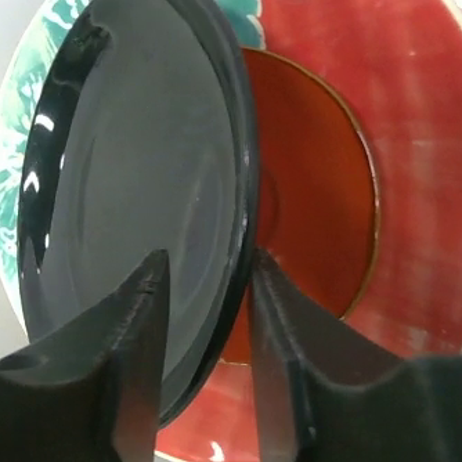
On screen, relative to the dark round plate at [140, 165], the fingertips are lower.
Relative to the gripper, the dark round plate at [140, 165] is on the left.
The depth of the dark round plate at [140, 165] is 17.8 cm.
